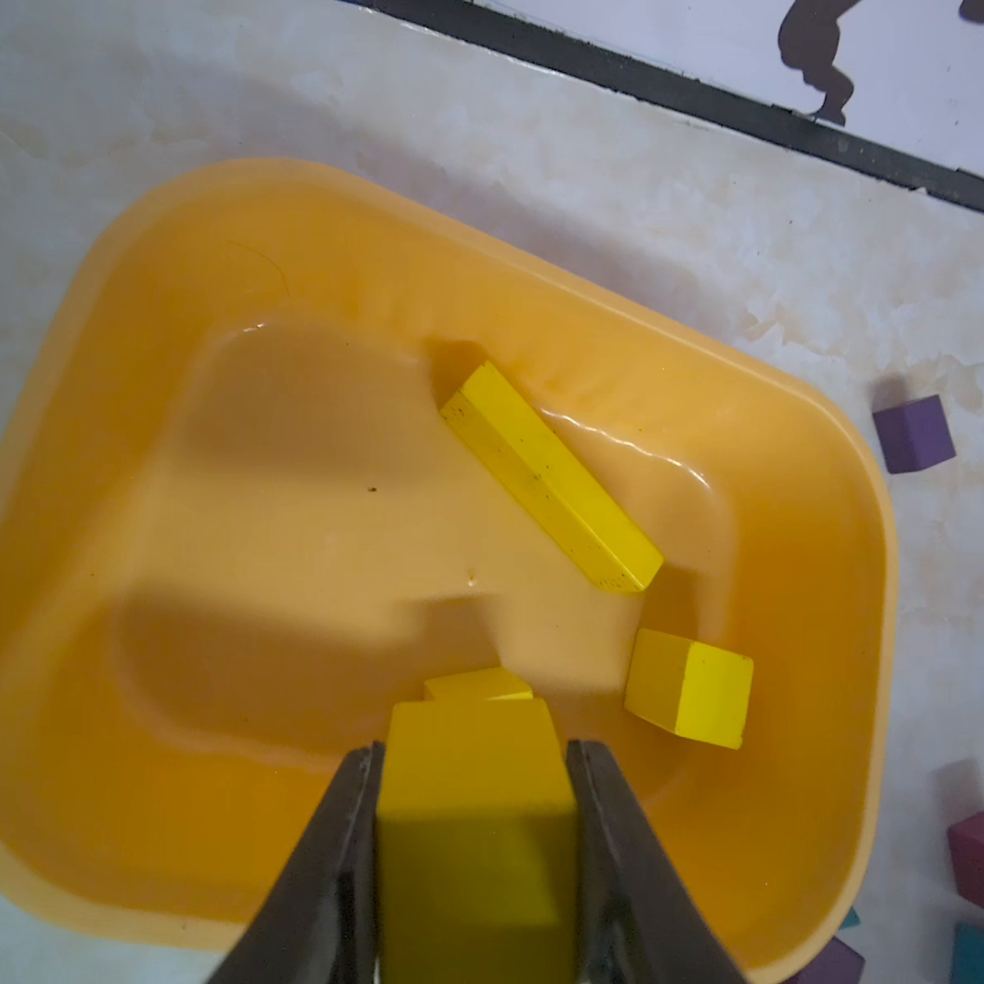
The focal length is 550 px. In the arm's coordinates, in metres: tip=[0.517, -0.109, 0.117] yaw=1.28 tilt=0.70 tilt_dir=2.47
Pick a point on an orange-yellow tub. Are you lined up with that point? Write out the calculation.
Orange-yellow tub: at (245, 548)
Going straight down, the gripper lands at: (468, 781)
Offset right in the image ≈ -0.047 m
Offset up in the image ≈ 0.040 m
Image right, in the arm's axes = (cos(yaw), sin(yaw)) = (cos(1.28), sin(1.28)) = (0.287, 0.958)
Image up, in the arm's axes = (-sin(yaw), cos(yaw)) = (-0.958, 0.287)
Move = offset right × image right + offset up × image up = -0.047 × (0.287, 0.958) + 0.040 × (-0.958, 0.287) = (-0.052, -0.034) m
New position = tip + move = (0.517, -0.109) + (-0.052, -0.034) = (0.465, -0.143) m
Distance to move = √((-0.052)² + (-0.034)²) = 0.062 m
Lined up (within 0.02 m)? 0.062 ≥ 0.02, so no
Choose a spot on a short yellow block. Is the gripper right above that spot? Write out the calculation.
Short yellow block: at (688, 681)
Going straight down, the gripper lands at: (468, 781)
Offset right in the image ≈ 0.100 m
Offset up in the image ≈ -0.002 m
Image right, in the arm's axes = (cos(yaw), sin(yaw)) = (cos(1.28), sin(1.28)) = (0.287, 0.958)
Image up, in the arm's axes = (-sin(yaw), cos(yaw)) = (-0.958, 0.287)
Move = offset right × image right + offset up × image up = 0.100 × (0.287, 0.958) + (-0.002) × (-0.958, 0.287) = (0.031, 0.095) m
New position = tip + move = (0.517, -0.109) + (0.031, 0.095) = (0.548, -0.014) m
Distance to move = √(0.031² + 0.095²) = 0.100 m
Lined up (within 0.02 m)? 0.100 ≥ 0.02, so no
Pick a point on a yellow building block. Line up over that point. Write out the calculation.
Yellow building block: at (491, 418)
Going straight down, the gripper lands at: (468, 781)
Offset right in the image ≈ 0.028 m
Offset up in the image ≈ 0.079 m
Image right, in the arm's axes = (cos(yaw), sin(yaw)) = (cos(1.28), sin(1.28)) = (0.287, 0.958)
Image up, in the arm's axes = (-sin(yaw), cos(yaw)) = (-0.958, 0.287)
Move = offset right × image right + offset up × image up = 0.028 × (0.287, 0.958) + 0.079 × (-0.958, 0.287) = (-0.068, 0.049) m
New position = tip + move = (0.517, -0.109) + (-0.068, 0.049) = (0.449, -0.060) m
Distance to move = √((-0.068)² + 0.049²) = 0.084 m
Lined up to begin with (within 0.02 m)? 0.084 ≥ 0.02, so no
